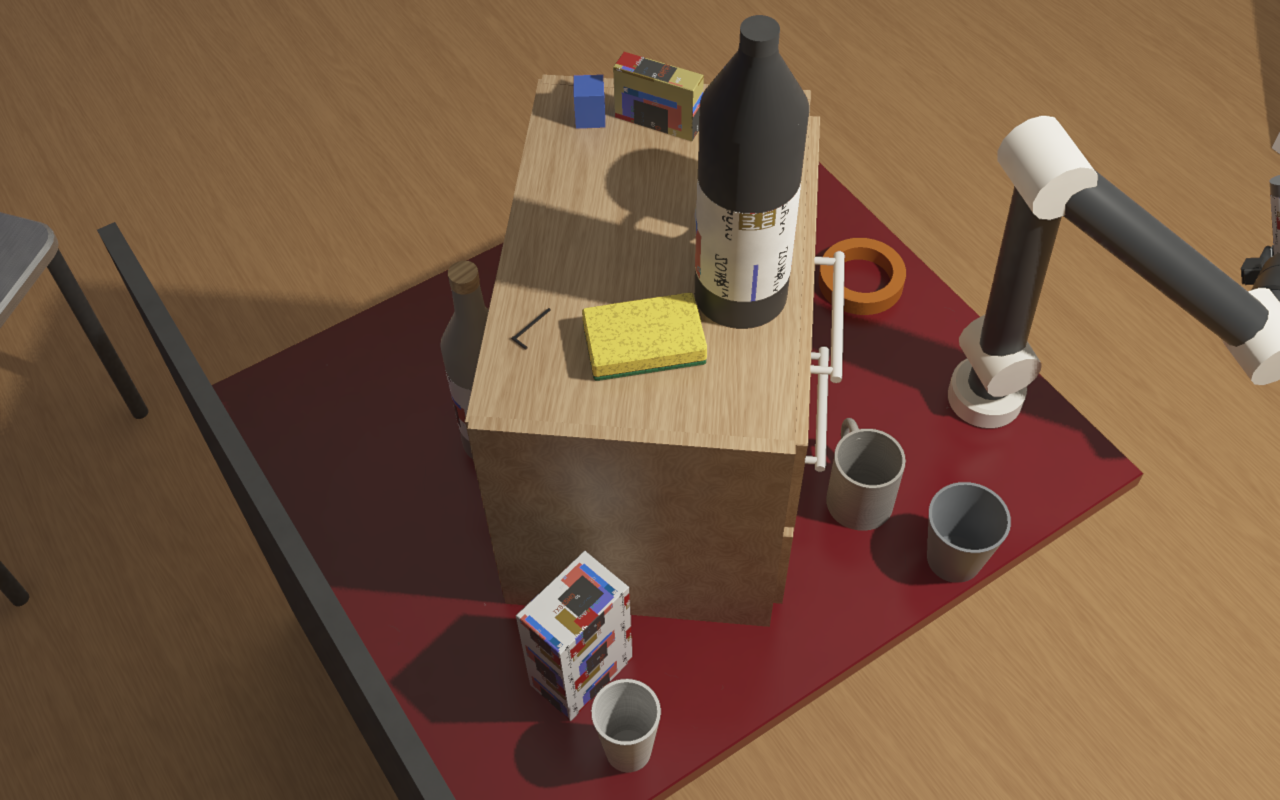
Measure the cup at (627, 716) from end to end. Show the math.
Physical span ≈ 9.1 cm
Edge pixels: (614, 681), (645, 764)
Apparent span = √((645 - 614)² + (764 - 681)²) = 89 px
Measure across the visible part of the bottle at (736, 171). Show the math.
Physical span ≈ 8.4 cm
Edge pixels: (698, 170), (801, 173)
Apparent span = √((801 - 698)² + (173 - 170)²) = 103 px
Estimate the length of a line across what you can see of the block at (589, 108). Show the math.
Physical span ≈ 5.2 cm
Edge pixels: (588, 75), (590, 127)
Apparent span = √((590 - 588)² + (127 - 75)²) = 52 px
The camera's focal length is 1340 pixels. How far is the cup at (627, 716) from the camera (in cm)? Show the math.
Depth = focal length × physical span / apparent span = 1340 × 9.1 / 89 = 137.0 cm
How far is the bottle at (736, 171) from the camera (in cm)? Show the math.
Depth = focal length × physical span / apparent span = 1340 × 8.4 / 103 = 109.3 cm
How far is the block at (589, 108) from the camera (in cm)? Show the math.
Depth = focal length × physical span / apparent span = 1340 × 5.2 / 52 = 134.0 cm
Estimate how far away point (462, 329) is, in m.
1.385
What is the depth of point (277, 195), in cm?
265.7
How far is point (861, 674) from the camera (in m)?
2.059
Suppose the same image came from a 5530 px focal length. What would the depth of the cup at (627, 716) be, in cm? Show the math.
Depth = focal length × physical span / apparent span = 5530 × 9.1 / 89 = 565.4 cm
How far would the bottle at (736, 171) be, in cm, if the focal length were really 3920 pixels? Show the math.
Depth = focal length × physical span / apparent span = 3920 × 8.4 / 103 = 319.7 cm
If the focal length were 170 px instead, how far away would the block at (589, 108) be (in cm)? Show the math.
Depth = focal length × physical span / apparent span = 170 × 5.2 / 52 = 17.0 cm
